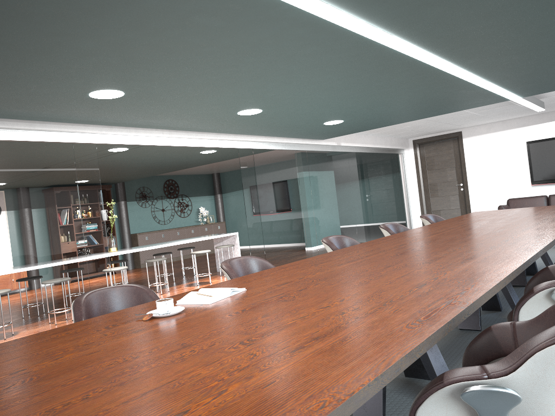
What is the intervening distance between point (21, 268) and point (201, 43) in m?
2.57

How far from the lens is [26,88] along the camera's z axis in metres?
3.15

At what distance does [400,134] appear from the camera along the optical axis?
9.46m

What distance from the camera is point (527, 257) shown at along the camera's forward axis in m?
2.21

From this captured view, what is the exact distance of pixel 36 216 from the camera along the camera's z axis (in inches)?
162

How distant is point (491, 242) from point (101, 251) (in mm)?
3431

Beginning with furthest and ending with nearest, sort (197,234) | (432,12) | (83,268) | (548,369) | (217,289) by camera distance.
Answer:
(197,234) > (83,268) > (432,12) > (217,289) > (548,369)

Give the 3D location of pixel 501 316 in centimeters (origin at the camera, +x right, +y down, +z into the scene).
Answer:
(178, 86, 381)

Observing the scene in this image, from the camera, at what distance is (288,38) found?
278 cm

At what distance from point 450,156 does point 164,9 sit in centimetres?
871

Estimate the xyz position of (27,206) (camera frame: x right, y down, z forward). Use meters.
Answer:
(-2.12, -0.02, 4.08)

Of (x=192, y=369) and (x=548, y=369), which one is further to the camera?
(x=192, y=369)

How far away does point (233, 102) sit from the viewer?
13.9 feet

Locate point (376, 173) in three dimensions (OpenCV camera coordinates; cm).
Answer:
(192, -67, 926)

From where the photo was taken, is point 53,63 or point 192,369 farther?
point 53,63

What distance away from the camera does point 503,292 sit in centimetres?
358

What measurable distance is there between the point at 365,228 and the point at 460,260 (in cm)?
642

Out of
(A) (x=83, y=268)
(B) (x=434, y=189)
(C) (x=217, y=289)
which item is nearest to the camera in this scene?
(C) (x=217, y=289)

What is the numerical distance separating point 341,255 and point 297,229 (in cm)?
398

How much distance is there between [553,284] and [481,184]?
8.22 metres

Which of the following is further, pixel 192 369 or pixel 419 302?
pixel 419 302

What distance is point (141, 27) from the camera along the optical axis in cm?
239

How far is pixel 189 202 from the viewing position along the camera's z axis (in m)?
13.2
